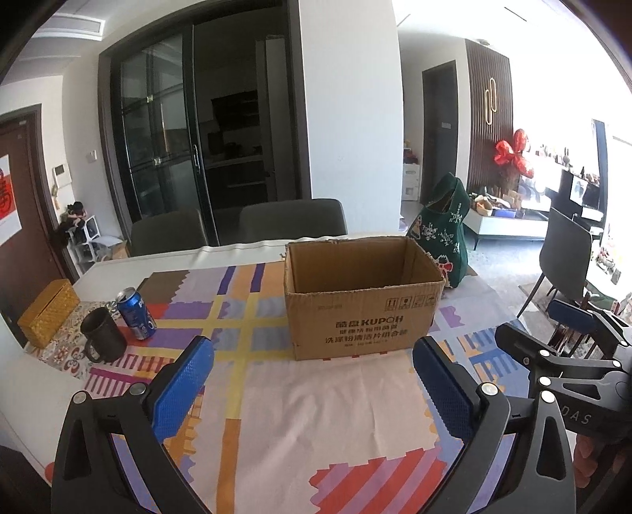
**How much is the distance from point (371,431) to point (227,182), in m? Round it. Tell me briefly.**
A string stretched from point (371,431) to point (227,182) would measure 3.6m.

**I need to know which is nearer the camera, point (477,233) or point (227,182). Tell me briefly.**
From the camera's viewpoint, the closer of point (477,233) and point (227,182) is point (477,233).

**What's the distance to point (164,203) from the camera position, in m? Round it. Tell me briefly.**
The estimated depth of point (164,203) from the camera is 1.6m.

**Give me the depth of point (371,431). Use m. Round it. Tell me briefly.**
The range from the camera to point (371,431) is 0.3m.

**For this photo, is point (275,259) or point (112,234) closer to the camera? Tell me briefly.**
Comparing point (275,259) with point (112,234), the nearer to the camera is point (275,259).

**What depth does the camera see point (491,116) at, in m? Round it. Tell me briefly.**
Relative to the camera, point (491,116) sits at a depth of 1.7m.

